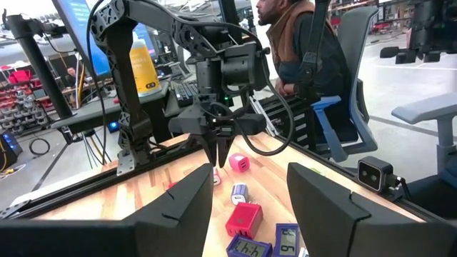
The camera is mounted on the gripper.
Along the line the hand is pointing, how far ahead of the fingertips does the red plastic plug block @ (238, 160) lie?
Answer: approx. 39.5 cm
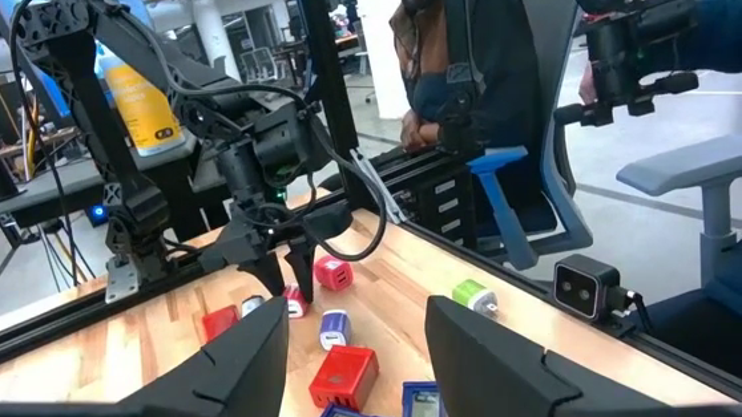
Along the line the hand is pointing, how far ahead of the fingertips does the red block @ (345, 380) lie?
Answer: approx. 21.5 cm
